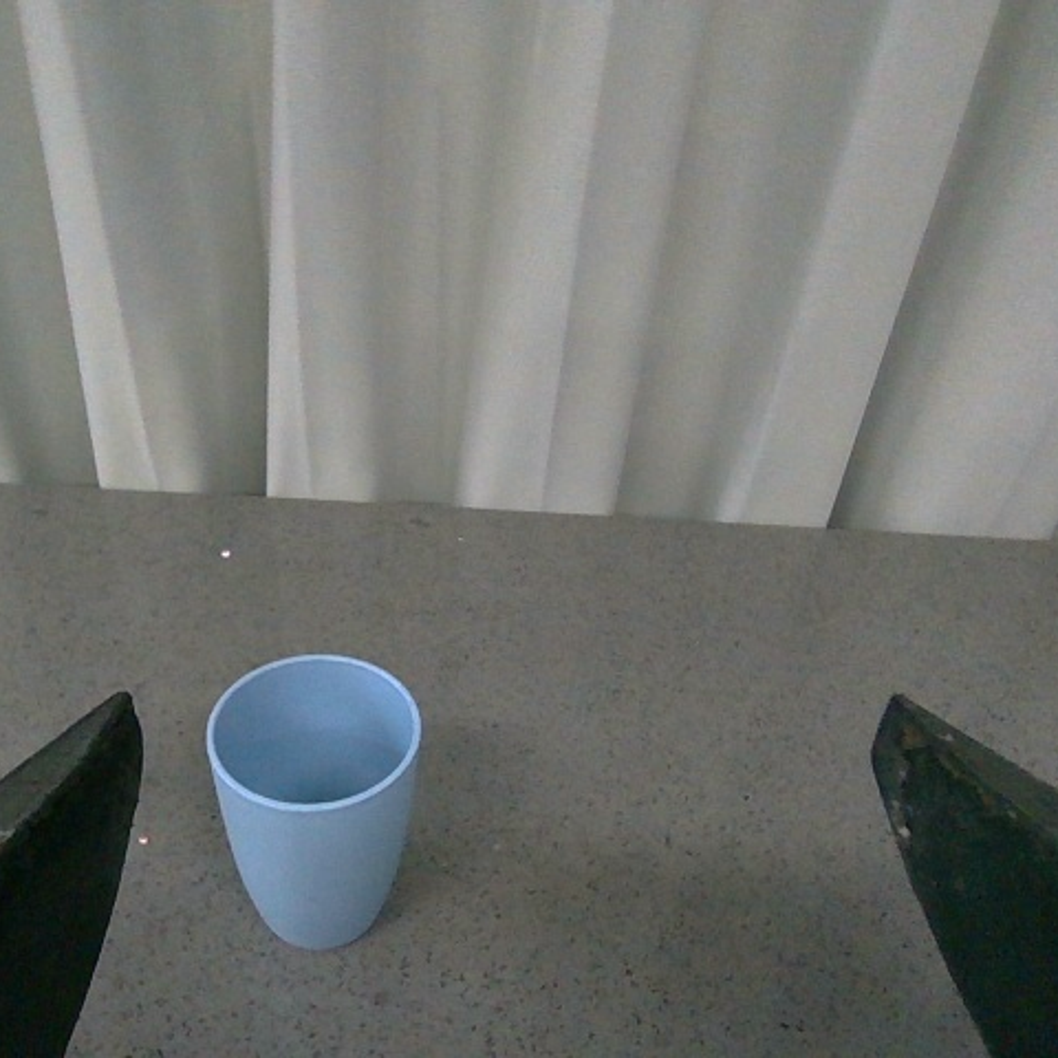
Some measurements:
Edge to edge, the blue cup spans 69 millimetres.
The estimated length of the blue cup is 120 millimetres.
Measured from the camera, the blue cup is 385 millimetres away.
